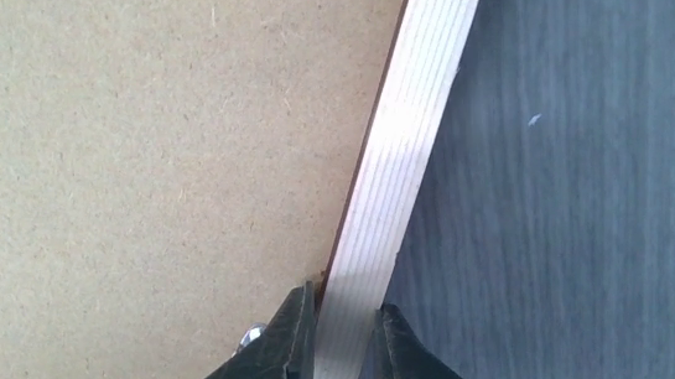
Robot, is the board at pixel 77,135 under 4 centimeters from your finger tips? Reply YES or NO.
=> NO
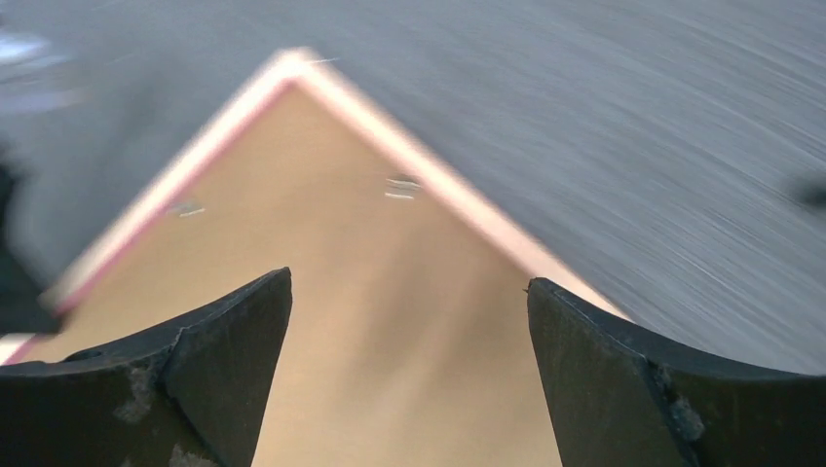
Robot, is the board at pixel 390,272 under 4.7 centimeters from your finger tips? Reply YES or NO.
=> NO
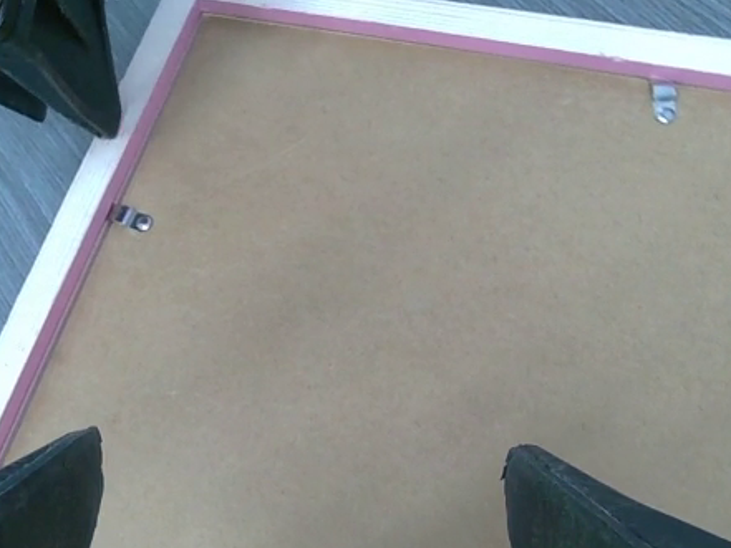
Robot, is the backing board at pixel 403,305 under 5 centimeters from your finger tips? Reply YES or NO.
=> NO
